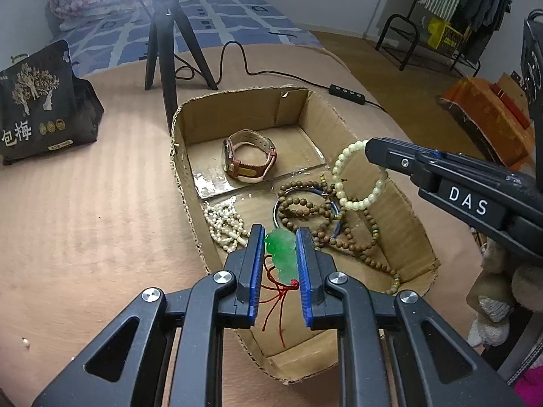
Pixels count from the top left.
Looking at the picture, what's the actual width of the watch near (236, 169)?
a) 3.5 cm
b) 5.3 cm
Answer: b) 5.3 cm
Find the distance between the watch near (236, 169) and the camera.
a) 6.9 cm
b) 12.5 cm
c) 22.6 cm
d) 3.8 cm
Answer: c) 22.6 cm
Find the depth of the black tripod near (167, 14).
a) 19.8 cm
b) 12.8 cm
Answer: a) 19.8 cm
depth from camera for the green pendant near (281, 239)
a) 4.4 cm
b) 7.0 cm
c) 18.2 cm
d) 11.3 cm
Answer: d) 11.3 cm
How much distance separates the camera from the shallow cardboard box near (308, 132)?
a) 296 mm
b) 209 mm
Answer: a) 296 mm
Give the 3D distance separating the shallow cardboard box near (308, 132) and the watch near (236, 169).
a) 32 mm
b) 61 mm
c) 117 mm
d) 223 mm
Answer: c) 117 mm
